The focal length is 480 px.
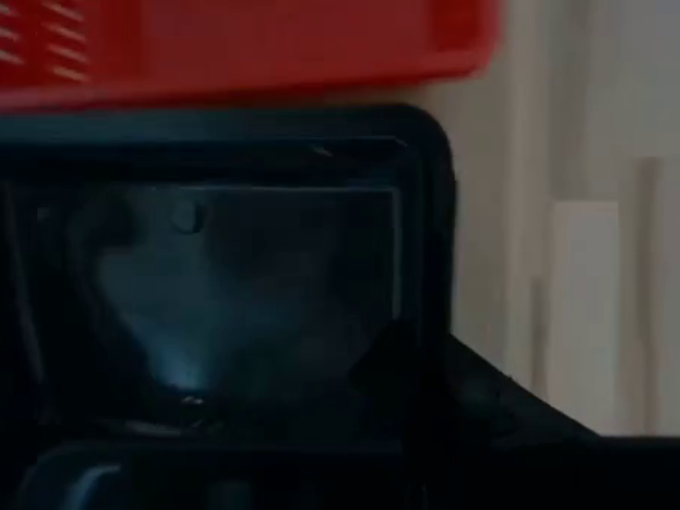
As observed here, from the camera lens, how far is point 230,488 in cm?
3.5

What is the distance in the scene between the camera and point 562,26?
0.953 feet

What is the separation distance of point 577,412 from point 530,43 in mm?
244

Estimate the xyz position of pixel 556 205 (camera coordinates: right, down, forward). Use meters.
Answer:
(0.141, -0.032, 0.303)

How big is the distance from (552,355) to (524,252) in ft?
0.24

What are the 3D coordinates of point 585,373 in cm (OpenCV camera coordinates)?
(16.6, 8.0, 31.2)

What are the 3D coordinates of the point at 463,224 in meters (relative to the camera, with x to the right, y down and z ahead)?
(0.082, -0.020, 0.315)

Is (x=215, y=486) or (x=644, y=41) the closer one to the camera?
(x=215, y=486)

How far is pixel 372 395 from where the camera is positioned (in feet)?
0.23

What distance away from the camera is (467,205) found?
31.3 cm

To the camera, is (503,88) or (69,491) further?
(503,88)

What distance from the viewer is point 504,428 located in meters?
0.06

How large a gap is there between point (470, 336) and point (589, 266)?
9.0 centimetres

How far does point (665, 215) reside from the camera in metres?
0.29

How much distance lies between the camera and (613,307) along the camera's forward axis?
30.4cm

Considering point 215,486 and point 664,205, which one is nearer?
point 215,486

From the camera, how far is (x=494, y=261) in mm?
314

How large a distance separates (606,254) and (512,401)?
0.911ft

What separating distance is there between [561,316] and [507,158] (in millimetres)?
111

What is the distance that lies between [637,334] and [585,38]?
193 mm

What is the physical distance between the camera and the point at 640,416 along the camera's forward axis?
0.31 m
